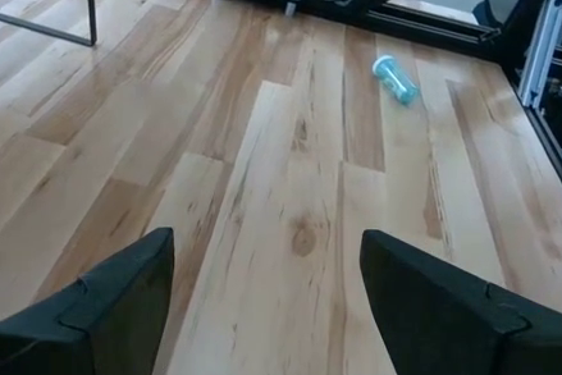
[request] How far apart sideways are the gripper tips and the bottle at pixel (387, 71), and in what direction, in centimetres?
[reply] 16.2 cm right.
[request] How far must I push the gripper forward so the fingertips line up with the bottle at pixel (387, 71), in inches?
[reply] 15.7 in.
